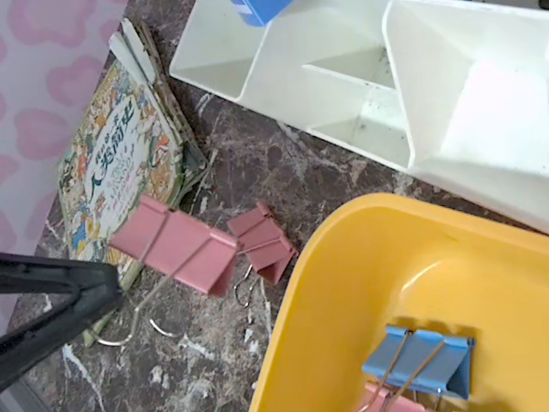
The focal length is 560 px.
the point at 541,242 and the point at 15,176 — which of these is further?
the point at 15,176

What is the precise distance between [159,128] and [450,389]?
1.155 feet

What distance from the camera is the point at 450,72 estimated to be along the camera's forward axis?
25.0cm

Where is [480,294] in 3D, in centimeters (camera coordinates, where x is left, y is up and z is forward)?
(-9.8, -4.0, 25.8)

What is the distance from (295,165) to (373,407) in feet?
0.548

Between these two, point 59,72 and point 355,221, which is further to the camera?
point 59,72

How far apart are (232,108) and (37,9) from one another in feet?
1.088

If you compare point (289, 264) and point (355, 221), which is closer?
point (355, 221)

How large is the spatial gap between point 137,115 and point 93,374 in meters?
0.208

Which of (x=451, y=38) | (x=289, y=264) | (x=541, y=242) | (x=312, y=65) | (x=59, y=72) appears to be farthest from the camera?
(x=59, y=72)

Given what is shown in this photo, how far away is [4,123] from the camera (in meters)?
0.698

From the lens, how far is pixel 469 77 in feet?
0.843

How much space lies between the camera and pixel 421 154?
0.256 meters

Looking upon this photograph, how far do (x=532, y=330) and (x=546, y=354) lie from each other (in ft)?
0.037

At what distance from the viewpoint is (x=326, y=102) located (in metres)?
0.319

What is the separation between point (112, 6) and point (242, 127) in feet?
1.154

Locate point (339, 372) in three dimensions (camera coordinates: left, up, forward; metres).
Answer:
(-0.035, -0.075, 0.285)

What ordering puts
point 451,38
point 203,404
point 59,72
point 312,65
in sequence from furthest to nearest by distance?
1. point 59,72
2. point 203,404
3. point 312,65
4. point 451,38

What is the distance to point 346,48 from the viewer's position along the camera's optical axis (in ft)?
1.015

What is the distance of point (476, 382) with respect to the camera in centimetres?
25.2

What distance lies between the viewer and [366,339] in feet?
0.949

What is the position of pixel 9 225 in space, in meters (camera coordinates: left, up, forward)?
(0.269, -0.013, 0.726)

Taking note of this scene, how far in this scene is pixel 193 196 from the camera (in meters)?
0.485
